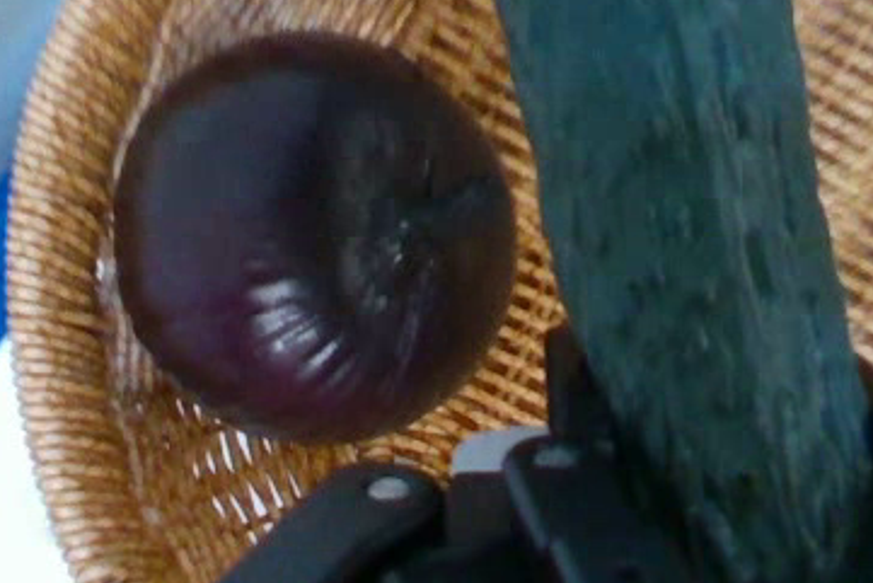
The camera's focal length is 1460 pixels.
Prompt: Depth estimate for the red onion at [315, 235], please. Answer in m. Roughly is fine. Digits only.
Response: 0.26

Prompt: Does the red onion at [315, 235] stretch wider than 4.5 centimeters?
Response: Yes.

